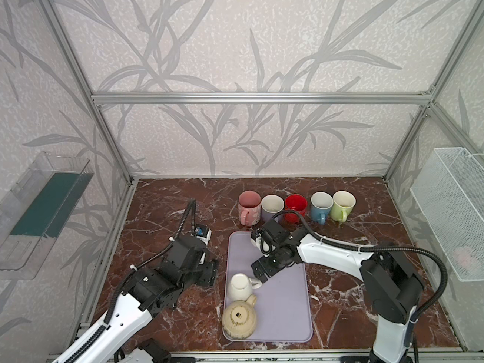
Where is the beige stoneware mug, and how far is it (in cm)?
(238, 318), 76.3 cm
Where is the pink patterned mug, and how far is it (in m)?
(249, 201), 1.056 m
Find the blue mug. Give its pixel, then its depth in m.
(321, 203), 1.046 m
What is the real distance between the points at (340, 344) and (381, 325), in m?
0.268
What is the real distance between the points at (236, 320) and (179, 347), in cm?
19.8
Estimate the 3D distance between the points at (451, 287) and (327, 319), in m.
0.442
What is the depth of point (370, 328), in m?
0.839
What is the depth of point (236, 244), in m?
1.031
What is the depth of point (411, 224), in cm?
112.6
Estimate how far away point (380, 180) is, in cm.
125.1
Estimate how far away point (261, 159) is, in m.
1.222
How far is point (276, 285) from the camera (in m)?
0.921
